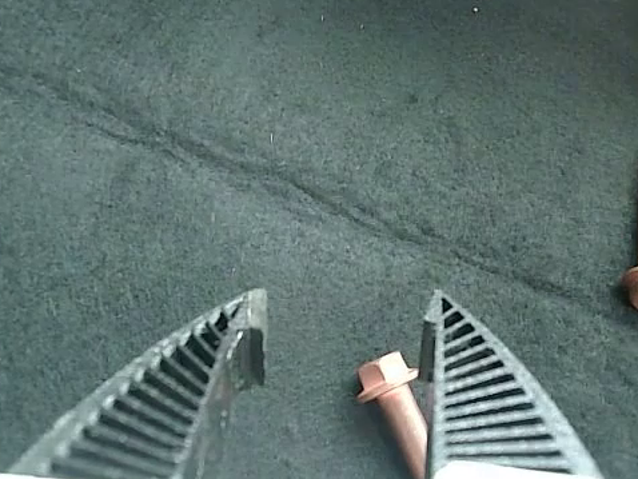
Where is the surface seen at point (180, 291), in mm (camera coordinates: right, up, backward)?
(-43, -16, -188)

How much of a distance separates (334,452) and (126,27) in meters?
0.167

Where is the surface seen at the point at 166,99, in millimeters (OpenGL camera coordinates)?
(-55, 50, -215)

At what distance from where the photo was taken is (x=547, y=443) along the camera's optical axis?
0.088m

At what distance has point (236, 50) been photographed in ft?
0.761

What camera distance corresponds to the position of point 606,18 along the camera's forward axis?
289mm

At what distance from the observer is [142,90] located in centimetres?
21.5

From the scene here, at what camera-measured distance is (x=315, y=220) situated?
209 mm

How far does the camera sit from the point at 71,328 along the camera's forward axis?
0.578 feet

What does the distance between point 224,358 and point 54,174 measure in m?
0.118

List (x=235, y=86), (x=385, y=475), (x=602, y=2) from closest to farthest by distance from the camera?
(x=385, y=475), (x=235, y=86), (x=602, y=2)

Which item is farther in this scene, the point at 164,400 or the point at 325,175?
the point at 325,175

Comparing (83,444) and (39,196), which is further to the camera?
(39,196)

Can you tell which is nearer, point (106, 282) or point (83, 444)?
point (83, 444)

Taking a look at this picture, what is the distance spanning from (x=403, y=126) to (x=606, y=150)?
8.9cm

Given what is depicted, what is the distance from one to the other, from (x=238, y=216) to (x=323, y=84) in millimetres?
68

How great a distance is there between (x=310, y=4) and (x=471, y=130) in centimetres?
8.5

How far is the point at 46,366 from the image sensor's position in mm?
171

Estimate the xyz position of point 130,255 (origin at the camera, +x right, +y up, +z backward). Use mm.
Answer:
(-59, -5, -189)

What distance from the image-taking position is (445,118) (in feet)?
0.790

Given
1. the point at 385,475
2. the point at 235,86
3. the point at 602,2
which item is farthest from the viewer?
the point at 602,2

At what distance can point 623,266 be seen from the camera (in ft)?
0.754

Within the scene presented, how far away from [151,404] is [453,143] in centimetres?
17.3
